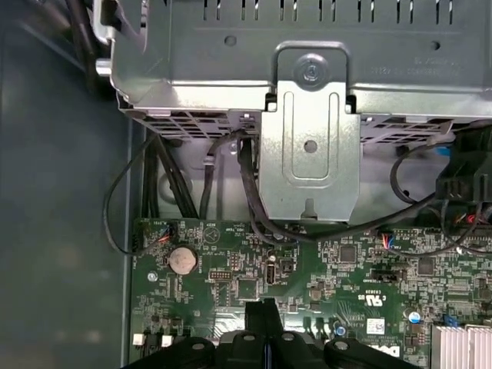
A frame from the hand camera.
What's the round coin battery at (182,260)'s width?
2.0 cm.
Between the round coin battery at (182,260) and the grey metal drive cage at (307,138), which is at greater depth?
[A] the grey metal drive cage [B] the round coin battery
[B] the round coin battery
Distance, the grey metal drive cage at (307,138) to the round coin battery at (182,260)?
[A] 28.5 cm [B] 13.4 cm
[B] 13.4 cm
